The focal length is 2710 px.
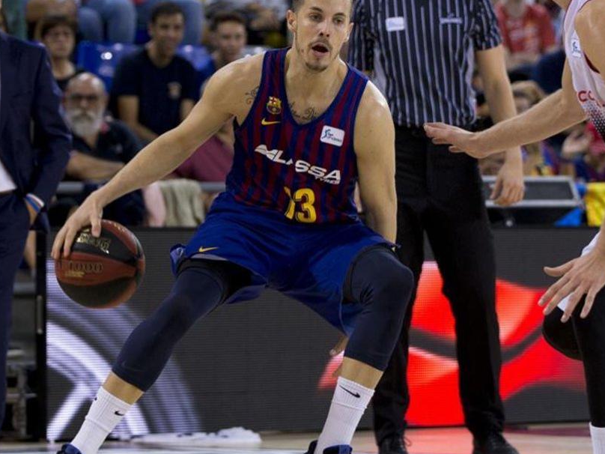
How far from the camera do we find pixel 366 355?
8.50 m

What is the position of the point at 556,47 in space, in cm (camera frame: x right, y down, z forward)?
(213, -150, 2270)

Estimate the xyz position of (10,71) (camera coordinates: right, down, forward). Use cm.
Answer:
(-128, -68, 1187)

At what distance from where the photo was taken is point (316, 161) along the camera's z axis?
9.21 meters

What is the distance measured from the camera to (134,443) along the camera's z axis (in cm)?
1361

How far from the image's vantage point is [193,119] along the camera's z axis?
29.8ft

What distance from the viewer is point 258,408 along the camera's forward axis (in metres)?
14.0

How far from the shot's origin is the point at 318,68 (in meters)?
9.15

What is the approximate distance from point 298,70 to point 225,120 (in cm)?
30

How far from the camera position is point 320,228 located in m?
9.22

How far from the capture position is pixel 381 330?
8.51 meters

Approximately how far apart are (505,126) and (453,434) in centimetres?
532

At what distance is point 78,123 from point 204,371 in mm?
2750

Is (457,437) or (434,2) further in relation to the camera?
(457,437)

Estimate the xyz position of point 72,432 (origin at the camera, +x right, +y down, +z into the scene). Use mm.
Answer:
(-1133, 1012, 13355)

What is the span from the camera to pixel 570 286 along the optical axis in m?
7.30

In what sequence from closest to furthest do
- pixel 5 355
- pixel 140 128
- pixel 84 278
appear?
pixel 84 278, pixel 5 355, pixel 140 128

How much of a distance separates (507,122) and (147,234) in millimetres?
4796

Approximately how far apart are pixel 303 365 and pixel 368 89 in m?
4.87

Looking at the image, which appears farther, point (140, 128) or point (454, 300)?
point (140, 128)

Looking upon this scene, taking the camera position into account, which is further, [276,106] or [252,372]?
[252,372]

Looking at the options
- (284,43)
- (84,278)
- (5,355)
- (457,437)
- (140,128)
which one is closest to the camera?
(84,278)

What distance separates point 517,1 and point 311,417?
8684 millimetres
